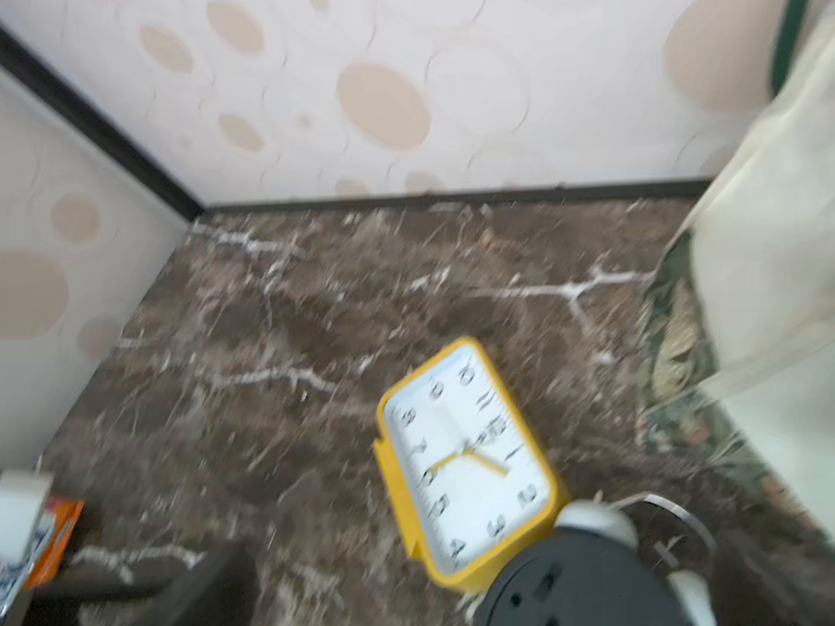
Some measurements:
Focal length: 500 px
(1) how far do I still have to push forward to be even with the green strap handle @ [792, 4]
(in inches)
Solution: 12 in
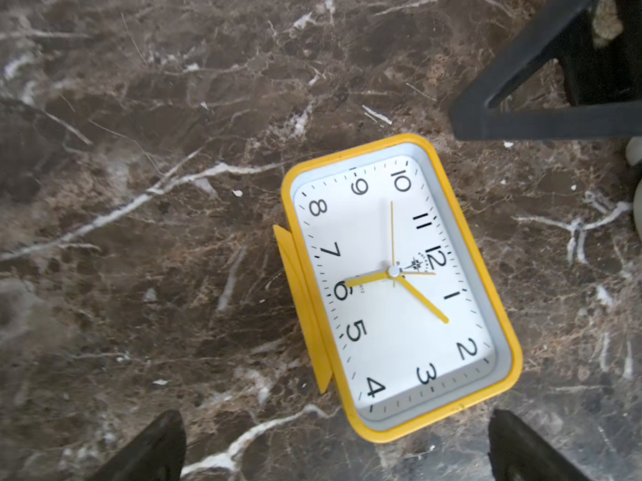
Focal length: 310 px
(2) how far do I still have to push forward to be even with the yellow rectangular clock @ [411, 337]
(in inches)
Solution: 3 in
